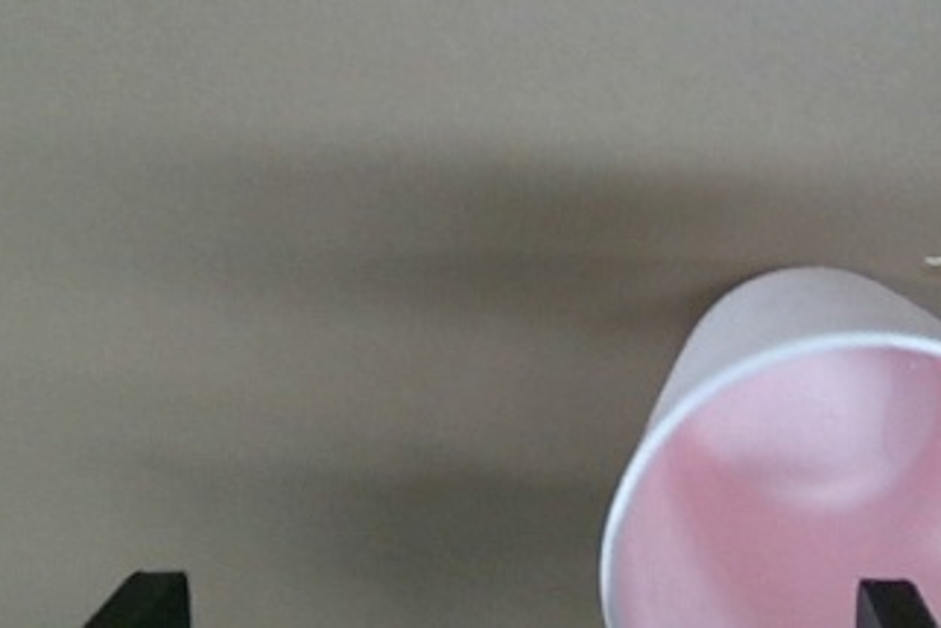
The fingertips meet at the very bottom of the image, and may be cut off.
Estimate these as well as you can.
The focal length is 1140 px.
Say how far the tool tip is from the cup at column 863, row 538.
3.7 inches
